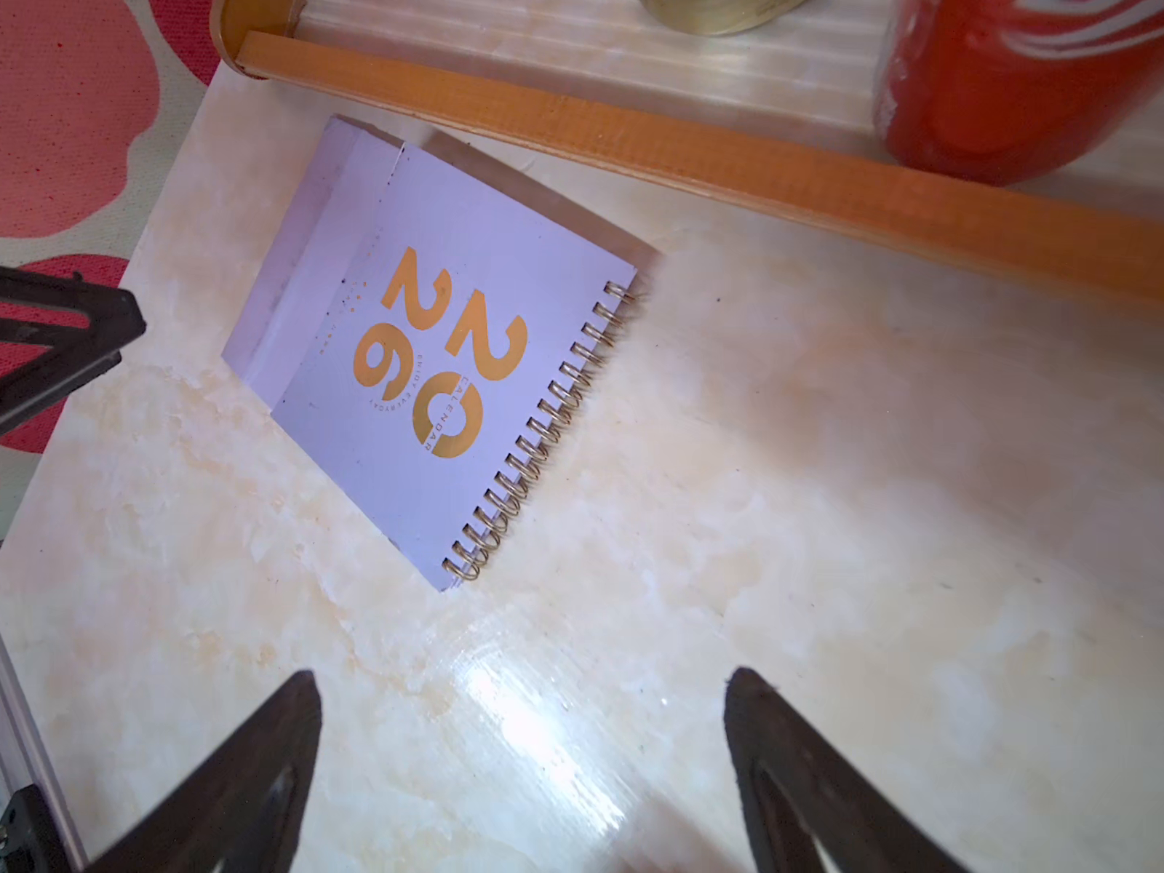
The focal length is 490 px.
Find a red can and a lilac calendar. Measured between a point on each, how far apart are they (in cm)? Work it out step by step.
Red can: at (1026, 76), depth: about 11.2 cm
Lilac calendar: at (444, 364), depth: about 22.1 cm
Difference across the image: about 15.7 cm
Depth difference = 22.1 - 11.2 = 10.9 cm
Straight-line distance = sqrt(difference across the image^2 + depth difference^2) = sqrt(15.7^2 + 10.9^2) = 19.1 cm
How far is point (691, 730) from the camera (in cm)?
17.8
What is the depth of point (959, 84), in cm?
12.4
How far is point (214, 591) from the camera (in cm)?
28.7
